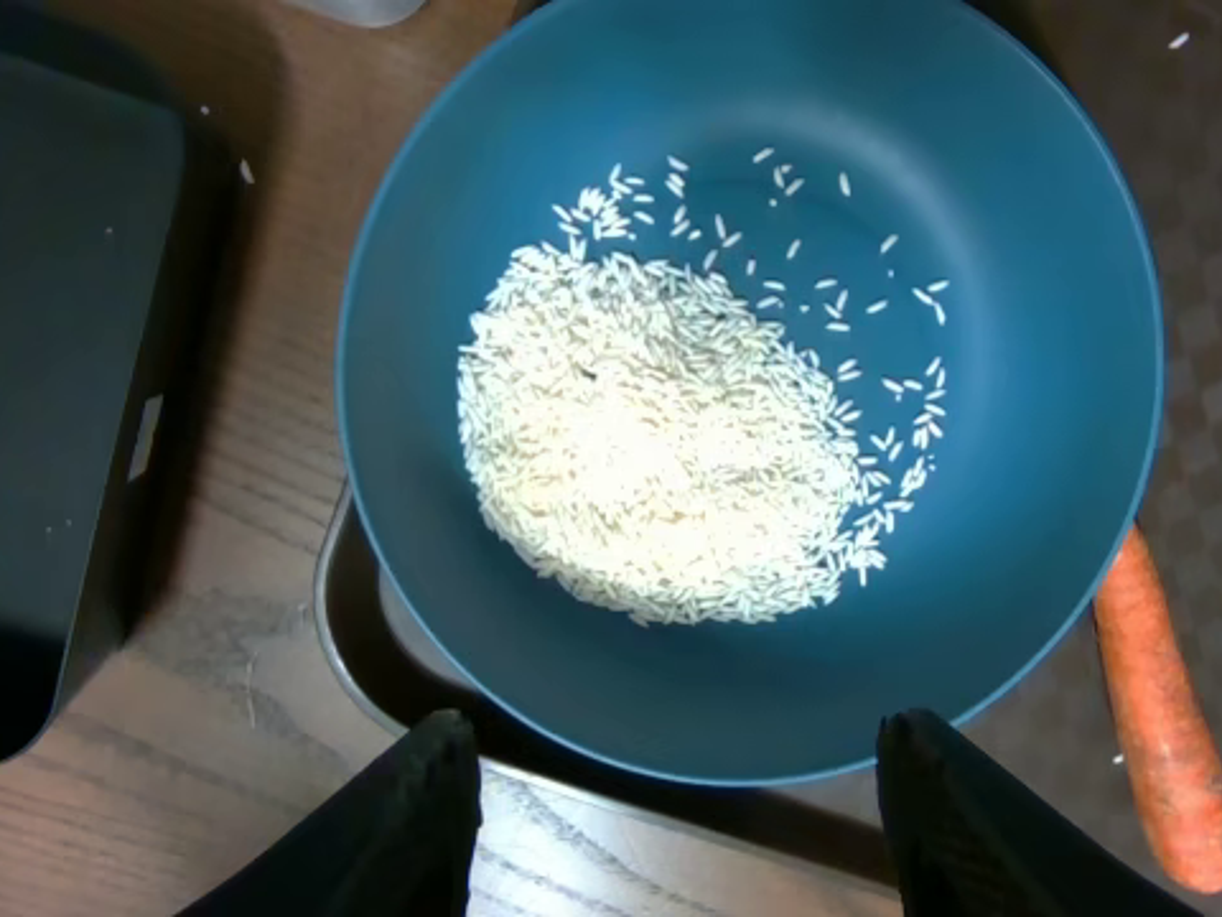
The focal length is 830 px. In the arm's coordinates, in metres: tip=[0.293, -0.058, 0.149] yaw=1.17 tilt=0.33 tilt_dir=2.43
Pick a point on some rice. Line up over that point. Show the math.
Rice: pixel (653, 447)
Spot straight below the gripper: (624, 508)
Error right in the picture ~ 0.008 m
Error up in the picture ~ 0.017 m
Picture right, in the arm's axes = (cos(yaw), sin(yaw)) = (cos(1.17), sin(1.17)) = (0.390, 0.921)
Picture up, in the arm's axes = (-sin(yaw), cos(yaw)) = (-0.921, 0.390)
Move = error right * picture right + error up * picture up = 0.008 * (0.390, 0.921) + 0.017 * (-0.921, 0.390) = (-0.013, 0.014) m
Target = tip + move = (0.293, -0.058) + (-0.013, 0.014) = (0.280, -0.044) m
Length of the move = sqrt((-0.013)**2 + 0.014**2) = 0.019 m
Lined up before moving (within 0.02 m)? 0.019 < 0.02, so yes
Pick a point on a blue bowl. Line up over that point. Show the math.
Blue bowl: pixel (1009, 304)
Spot straight below the gripper: (624, 508)
Error right in the picture ~ 0.108 m
Error up in the picture ~ 0.059 m
Picture right, in the arm's axes = (cos(yaw), sin(yaw)) = (cos(1.17), sin(1.17)) = (0.390, 0.921)
Picture up, in the arm's axes = (-sin(yaw), cos(yaw)) = (-0.921, 0.390)
Move = error right * picture right + error up * picture up = 0.108 * (0.390, 0.921) + 0.059 * (-0.921, 0.390) = (-0.012, 0.122) m
Target = tip + move = (0.293, -0.058) + (-0.012, 0.122) = (0.281, 0.064) m
Length of the move = sqrt((-0.012)**2 + 0.122**2) = 0.123 m
Lined up before moving (within 0.02 m)? 0.123 >= 0.02, so no
